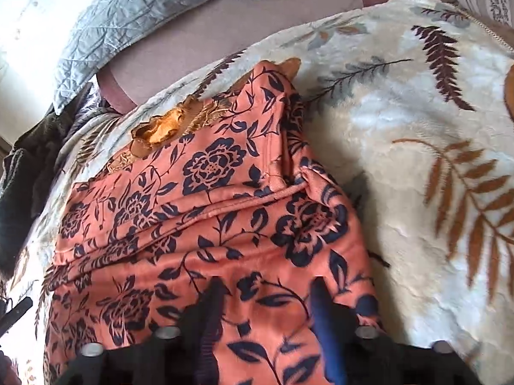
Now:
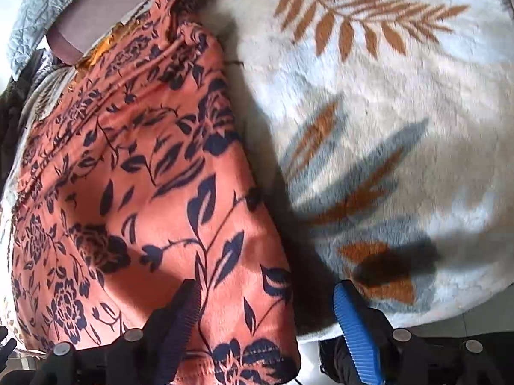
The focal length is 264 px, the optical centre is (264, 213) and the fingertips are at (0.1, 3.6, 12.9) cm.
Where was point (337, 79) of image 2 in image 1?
[481, 324]
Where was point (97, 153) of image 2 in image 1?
[183, 302]
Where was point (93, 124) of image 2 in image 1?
[176, 262]
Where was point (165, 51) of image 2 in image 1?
[276, 193]
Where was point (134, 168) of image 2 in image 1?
[250, 358]
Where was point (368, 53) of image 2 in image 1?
[509, 293]
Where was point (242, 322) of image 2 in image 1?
out of view
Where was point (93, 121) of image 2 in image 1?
[174, 254]
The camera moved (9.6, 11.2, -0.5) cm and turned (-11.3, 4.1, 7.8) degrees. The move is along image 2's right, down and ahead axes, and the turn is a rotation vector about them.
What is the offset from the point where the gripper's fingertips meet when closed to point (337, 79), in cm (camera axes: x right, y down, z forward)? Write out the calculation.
Same point in image 1: (481, 324)
Lens distortion: too large to triangulate
Estimated depth: about 14.2 cm
Right of the camera: about 4.4 cm
Down from the camera: about -8.2 cm
From the fingertips = (right, down, depth) - fingertips = (4.4, -8.2, 14.2) - (0.1, 3.6, 12.9) = (4.3, -11.8, 1.3) cm
Between the fingers? no
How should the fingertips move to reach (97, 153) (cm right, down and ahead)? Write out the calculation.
Same point in image 1: (183, 302)
Lens distortion: too large to triangulate
Estimated depth: about 22.7 cm
Right of the camera: about -17.3 cm
Down from the camera: about -6.2 cm
From the fingertips = (right, down, depth) - fingertips = (-17.3, -6.2, 22.7) - (0.1, 3.6, 12.9) = (-17.4, -9.8, 9.8) cm
Between the fingers? no
